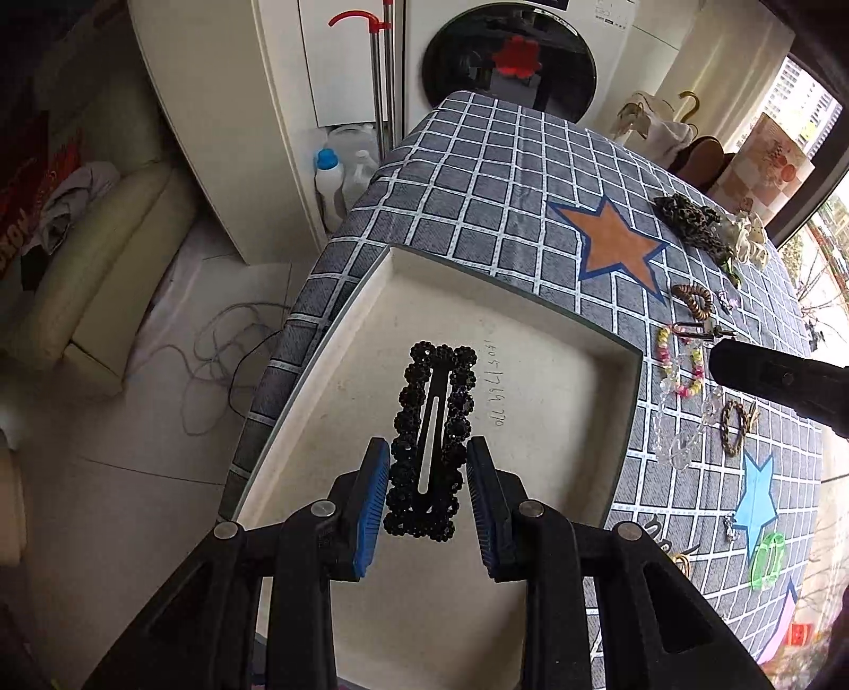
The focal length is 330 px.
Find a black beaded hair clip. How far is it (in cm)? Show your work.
Pixel: (417, 514)
Edges: (397, 436), (464, 446)
Apparent size = √((464 - 397)² + (446 - 436)²) = 68 px
True size ≈ 2.6 cm
Distance = focal length · true size / apparent size = 330 · 2.6 / 68 = 12.6 cm
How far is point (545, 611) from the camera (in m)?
0.046
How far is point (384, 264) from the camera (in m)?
0.240
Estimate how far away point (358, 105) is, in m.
0.718
